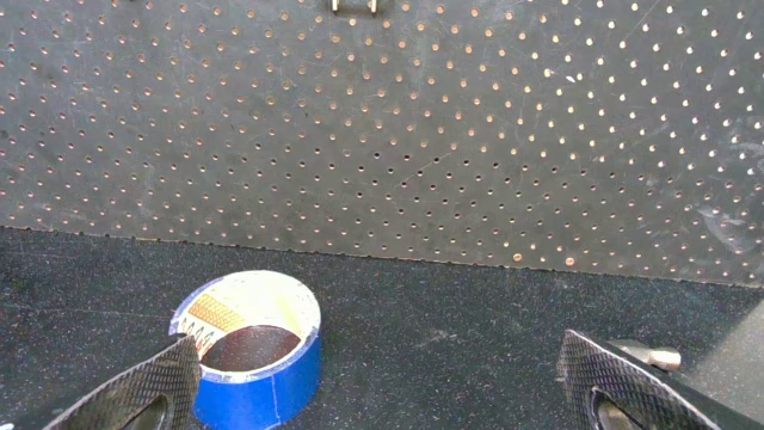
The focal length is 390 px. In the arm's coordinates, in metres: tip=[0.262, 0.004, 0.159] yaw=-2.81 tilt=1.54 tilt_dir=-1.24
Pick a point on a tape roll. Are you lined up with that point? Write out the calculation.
Tape roll: pixel (253, 300)
Where the gripper would land if lowered vertically: below the picture
Error right in the picture ≈ -0.086 m
Error up in the picture ≈ 0.142 m
Picture right, in the arm's axes = (cos(yaw), sin(yaw)) = (cos(-2.81), sin(-2.81)) = (-0.946, -0.326)
Picture up, in the arm's axes = (-sin(yaw), cos(yaw)) = (0.326, -0.946)
Move = error right × picture right + error up × picture up = -0.086 × (-0.946, -0.326) + 0.142 × (0.326, -0.946) = (0.128, -0.106) m
Goal = tip + move = (0.262, 0.004) + (0.128, -0.106) = (0.390, -0.102) m
Length of the move = √(0.128² + (-0.106)²) = 0.166 m
Lined up (within 0.02 m)? 0.166 ≥ 0.02, so no
